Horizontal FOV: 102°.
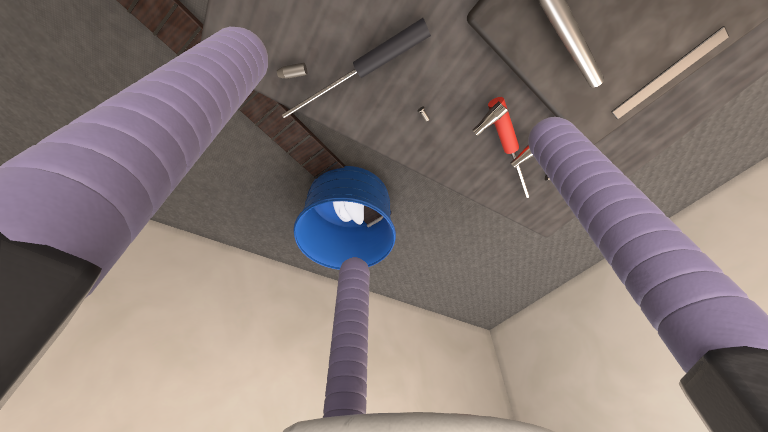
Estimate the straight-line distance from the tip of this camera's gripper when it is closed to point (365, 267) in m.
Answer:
0.06

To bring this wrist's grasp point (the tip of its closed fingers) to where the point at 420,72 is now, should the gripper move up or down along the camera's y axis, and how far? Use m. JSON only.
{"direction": "up", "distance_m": 0.235}

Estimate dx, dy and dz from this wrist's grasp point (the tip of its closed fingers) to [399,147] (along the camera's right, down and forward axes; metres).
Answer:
(0.032, -0.123, 0.526)

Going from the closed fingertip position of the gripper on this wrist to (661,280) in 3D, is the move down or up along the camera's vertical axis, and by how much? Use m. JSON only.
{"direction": "down", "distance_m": 0.036}

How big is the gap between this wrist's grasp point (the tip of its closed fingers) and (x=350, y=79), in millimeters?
491

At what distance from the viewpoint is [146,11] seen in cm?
111.0

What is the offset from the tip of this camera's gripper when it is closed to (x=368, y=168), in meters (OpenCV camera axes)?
(-0.080, -0.219, 1.461)

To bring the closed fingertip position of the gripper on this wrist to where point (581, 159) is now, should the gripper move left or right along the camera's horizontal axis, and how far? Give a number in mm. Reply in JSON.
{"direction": "right", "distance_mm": 61}

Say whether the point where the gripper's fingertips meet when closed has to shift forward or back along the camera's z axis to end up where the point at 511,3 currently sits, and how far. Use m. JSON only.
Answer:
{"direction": "forward", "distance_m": 0.339}

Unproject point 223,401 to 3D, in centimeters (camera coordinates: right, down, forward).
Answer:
(-73.2, 84.6, 143.6)

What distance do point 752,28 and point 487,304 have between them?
219.6 centimetres

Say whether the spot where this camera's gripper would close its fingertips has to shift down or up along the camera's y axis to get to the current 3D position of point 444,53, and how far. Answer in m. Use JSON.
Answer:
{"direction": "up", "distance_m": 0.259}

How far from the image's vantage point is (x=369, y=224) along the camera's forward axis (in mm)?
1795

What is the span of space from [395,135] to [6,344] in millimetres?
646

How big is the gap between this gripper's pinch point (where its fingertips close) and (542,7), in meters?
0.49

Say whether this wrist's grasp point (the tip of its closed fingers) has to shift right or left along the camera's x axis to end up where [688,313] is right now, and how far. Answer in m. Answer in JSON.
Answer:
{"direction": "right", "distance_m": 0.058}

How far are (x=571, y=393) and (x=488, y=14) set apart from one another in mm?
2282

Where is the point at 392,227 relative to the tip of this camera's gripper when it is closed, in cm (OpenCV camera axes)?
(3.8, 7.5, 130.6)

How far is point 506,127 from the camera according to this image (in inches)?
23.85

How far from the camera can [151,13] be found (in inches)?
43.84
